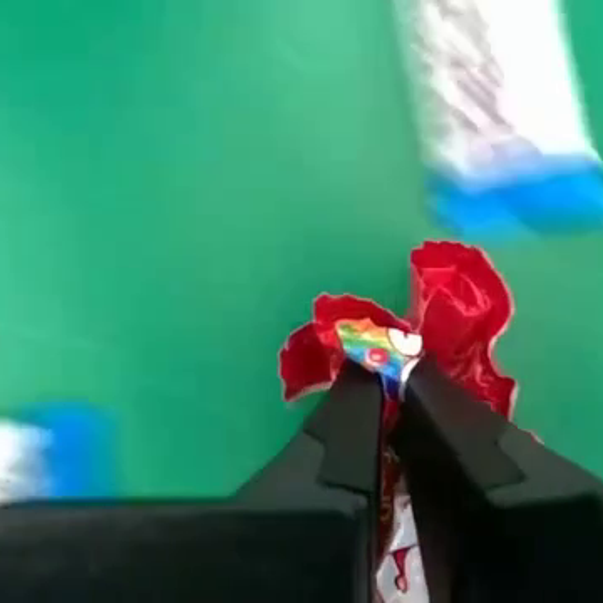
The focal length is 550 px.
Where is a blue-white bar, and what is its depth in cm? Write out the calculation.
Position in the image: (506, 151)
Endpoints: (418, 130), (580, 97)
Size in the image = sqrt((580 - 418)**2 + (130 - 97)**2) = 165 px
True size ~ 3.4 cm
Distance = focal length * true size / size in the image = 550 * 3.4 / 165 = 11.3 cm
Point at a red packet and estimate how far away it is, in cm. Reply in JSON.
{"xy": [454, 319], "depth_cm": 10.7}
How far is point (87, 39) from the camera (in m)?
0.123
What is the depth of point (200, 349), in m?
0.122
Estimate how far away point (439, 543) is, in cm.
7.8
